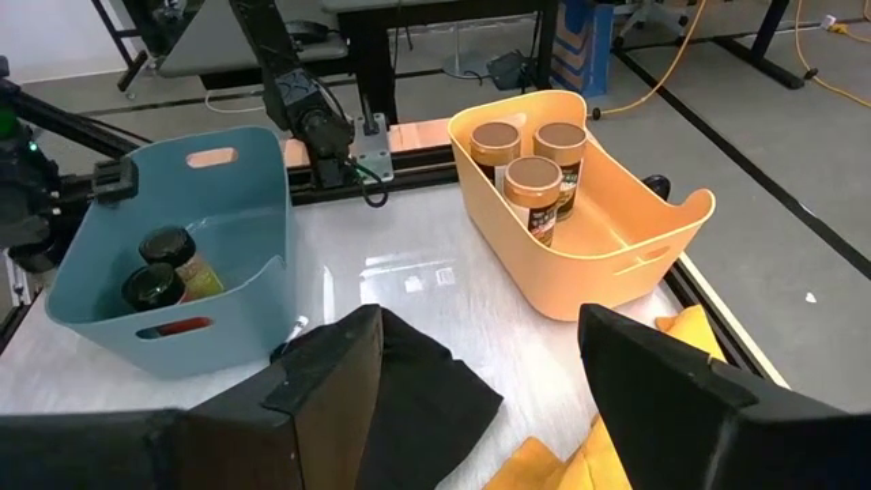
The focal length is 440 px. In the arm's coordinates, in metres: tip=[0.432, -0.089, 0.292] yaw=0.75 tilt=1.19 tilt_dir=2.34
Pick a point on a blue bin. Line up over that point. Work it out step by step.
Blue bin: at (218, 327)
Going straight down, the gripper lands: below the picture
Gap right in the picture ≈ -0.211 m
Gap up in the picture ≈ 0.157 m
Picture right, in the arm's axes = (cos(yaw), sin(yaw)) = (cos(0.75), sin(0.75)) = (0.732, 0.682)
Picture up, in the arm's axes = (-sin(yaw), cos(yaw)) = (-0.682, 0.732)
Move = gap right × picture right + gap up × picture up = -0.211 × (0.732, 0.682) + 0.157 × (-0.682, 0.732) = (-0.262, -0.029) m
Target = tip + move = (0.432, -0.089) + (-0.262, -0.029) = (0.170, -0.118) m
Distance to move = √((-0.262)² + (-0.029)²) = 0.264 m
Lined up already (within 0.02 m)? 0.264 ≥ 0.02, so no
